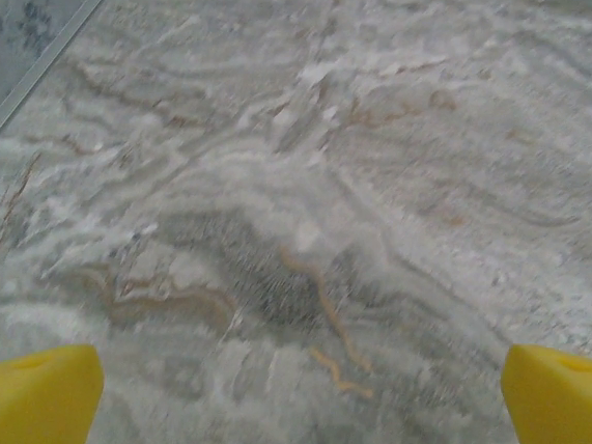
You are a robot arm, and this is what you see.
The nearer to the camera, of pixel (575,349) and pixel (318,68), is pixel (575,349).
Behind pixel (158,219), at a greater camera distance, sits pixel (137,90), by 4.5 cm.
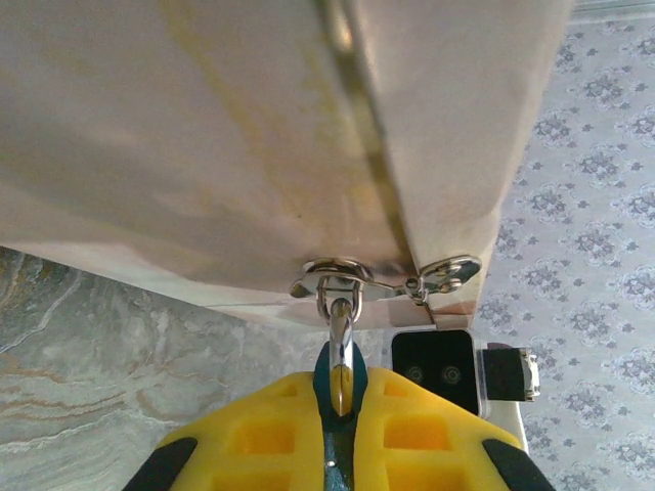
The nearer to the camera, of pixel (76,415) and pixel (384,459), is pixel (384,459).
Behind pixel (355,454), at a greater camera distance, sits pixel (598,352), by 51.3 cm.
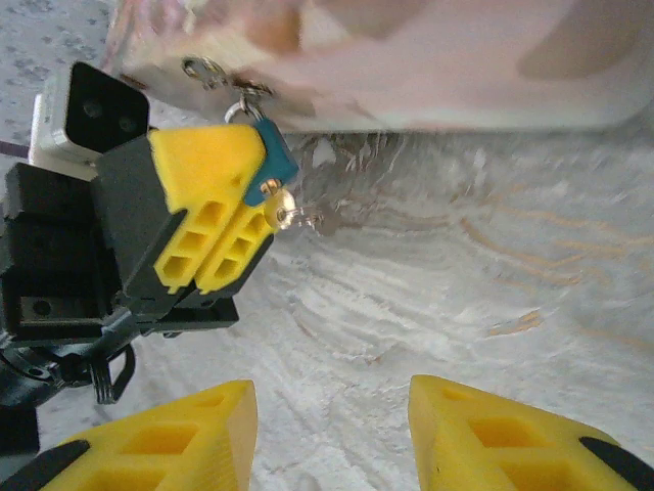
The nearer to the camera, of pixel (558,35) and pixel (156,273), is pixel (558,35).
Behind pixel (45,139), at a greater camera distance, sits pixel (88,43), by 52.2 cm.
